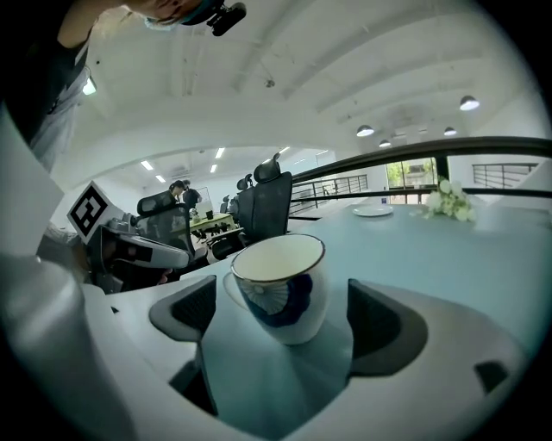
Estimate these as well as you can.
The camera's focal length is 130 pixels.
Along the camera's viewing axis, the spot at pixel (230, 217) is 6 feet out.
The spot at pixel (273, 191) appears at a camera distance of 3 feet.
The distance between the lens and the spot at pixel (249, 213) is 4 feet.
The distance between the lens and the spot at pixel (313, 112) is 12 feet.
In camera coordinates, the spot at pixel (279, 125) has a depth of 10 feet.
